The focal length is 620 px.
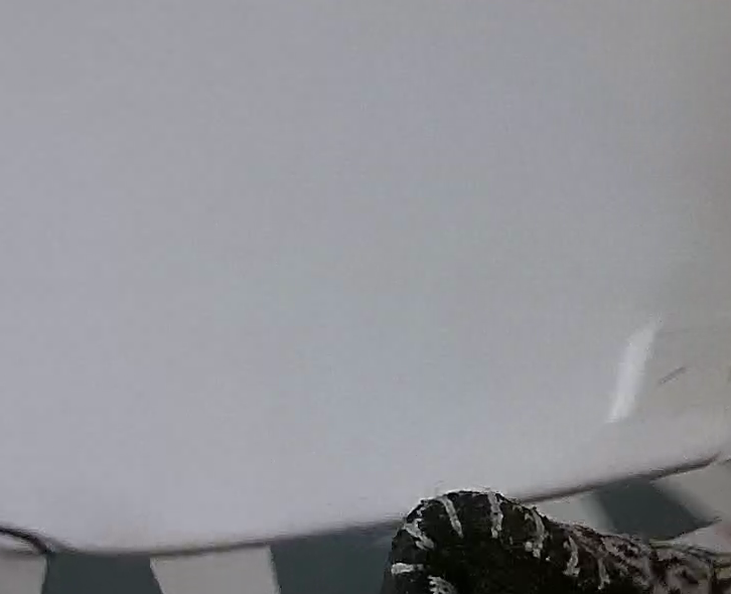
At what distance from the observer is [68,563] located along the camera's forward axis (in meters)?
0.37

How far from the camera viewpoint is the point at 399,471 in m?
0.42

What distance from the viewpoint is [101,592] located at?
0.35 metres

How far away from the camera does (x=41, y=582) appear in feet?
1.15

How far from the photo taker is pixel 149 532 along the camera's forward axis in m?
0.40

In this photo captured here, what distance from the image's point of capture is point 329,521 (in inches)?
16.82
